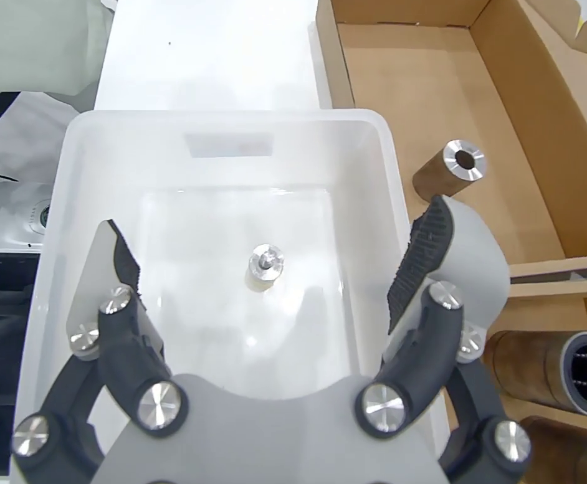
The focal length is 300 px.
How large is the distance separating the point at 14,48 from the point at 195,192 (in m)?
0.25

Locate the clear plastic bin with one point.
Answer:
(207, 134)

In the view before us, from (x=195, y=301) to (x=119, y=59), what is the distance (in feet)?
0.88

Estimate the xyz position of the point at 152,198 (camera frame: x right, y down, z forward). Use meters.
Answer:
(-0.124, -0.037, 0.254)

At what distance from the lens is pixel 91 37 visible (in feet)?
1.18

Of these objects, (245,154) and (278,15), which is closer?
(245,154)

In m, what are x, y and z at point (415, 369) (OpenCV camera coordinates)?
(0.028, 0.029, 0.072)

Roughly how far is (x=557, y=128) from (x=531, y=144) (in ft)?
0.10

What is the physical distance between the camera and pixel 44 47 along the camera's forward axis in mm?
291

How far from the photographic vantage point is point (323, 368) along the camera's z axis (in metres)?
0.24

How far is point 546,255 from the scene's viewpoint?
0.28m

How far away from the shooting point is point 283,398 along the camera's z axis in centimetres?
23.2

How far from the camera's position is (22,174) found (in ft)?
2.70

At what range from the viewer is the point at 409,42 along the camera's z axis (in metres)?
0.33

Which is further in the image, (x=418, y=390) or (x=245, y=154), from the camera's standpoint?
(x=245, y=154)

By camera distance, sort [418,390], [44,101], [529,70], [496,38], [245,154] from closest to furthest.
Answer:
[418,390] → [245,154] → [529,70] → [496,38] → [44,101]

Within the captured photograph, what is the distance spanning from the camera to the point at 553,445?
20.5 cm

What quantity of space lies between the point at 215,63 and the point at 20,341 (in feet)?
1.84
